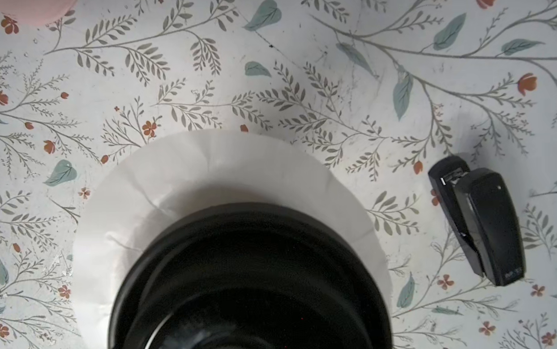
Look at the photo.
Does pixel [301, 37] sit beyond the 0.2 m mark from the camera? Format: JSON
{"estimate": true}

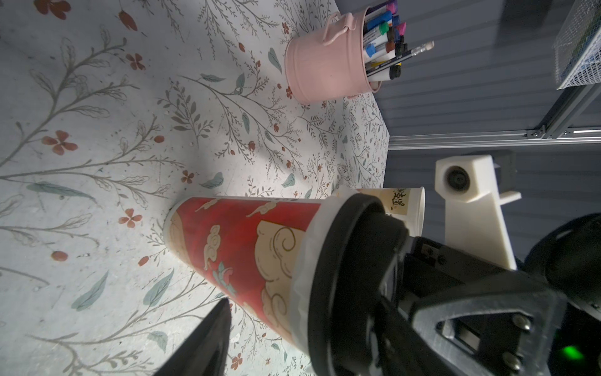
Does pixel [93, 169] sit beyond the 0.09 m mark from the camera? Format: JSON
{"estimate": true}

